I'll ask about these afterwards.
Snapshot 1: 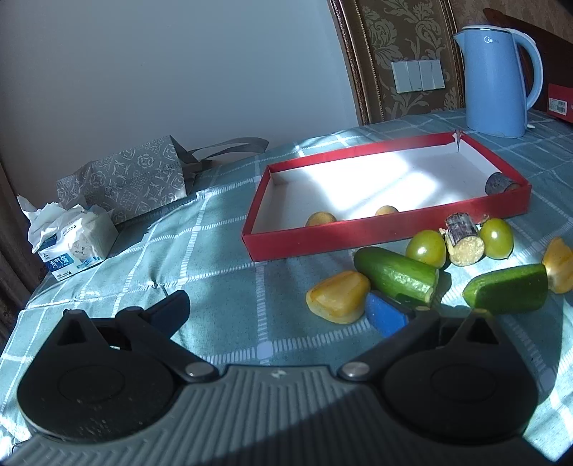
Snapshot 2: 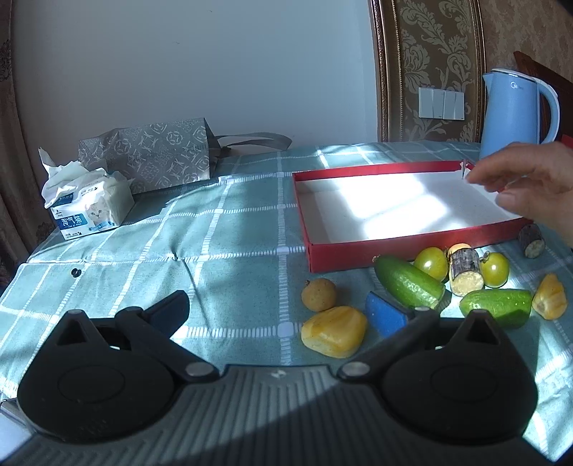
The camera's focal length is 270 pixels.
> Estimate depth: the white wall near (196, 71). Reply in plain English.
Measured from the camera, the white wall near (196, 71) is 0.631 m away.
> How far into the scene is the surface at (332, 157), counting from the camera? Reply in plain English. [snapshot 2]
The range from the camera to the surface at (332, 157) is 0.534 m.
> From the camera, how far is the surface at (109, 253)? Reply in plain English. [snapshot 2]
The distance between the camera and the surface at (109, 253) comes out to 0.316 m.
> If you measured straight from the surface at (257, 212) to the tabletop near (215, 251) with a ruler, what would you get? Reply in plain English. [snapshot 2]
The segment joining the surface at (257, 212) and the tabletop near (215, 251) has a length of 0.093 m.
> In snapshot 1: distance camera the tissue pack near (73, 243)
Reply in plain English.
Looking through the camera, the tissue pack near (73, 243) is about 0.326 m away.
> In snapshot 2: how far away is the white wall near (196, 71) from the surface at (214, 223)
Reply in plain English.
The surface at (214, 223) and the white wall near (196, 71) are 0.532 m apart.
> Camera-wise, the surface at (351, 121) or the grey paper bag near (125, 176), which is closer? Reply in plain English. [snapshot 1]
In the depth comparison of the surface at (351, 121) and the grey paper bag near (125, 176), the closer one is the grey paper bag near (125, 176).
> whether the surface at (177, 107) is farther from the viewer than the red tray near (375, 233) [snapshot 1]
Yes.
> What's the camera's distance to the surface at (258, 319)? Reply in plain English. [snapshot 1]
The surface at (258, 319) has a depth from the camera of 0.204 m.
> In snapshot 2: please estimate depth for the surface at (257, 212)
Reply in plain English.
Seen from the camera, the surface at (257, 212) lies at a depth of 0.368 m.
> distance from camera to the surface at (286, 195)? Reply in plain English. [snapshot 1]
Looking through the camera, the surface at (286, 195) is about 0.365 m away.
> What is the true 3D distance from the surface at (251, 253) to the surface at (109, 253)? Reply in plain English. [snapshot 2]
A straight line from the surface at (251, 253) to the surface at (109, 253) would be 0.208 m long.
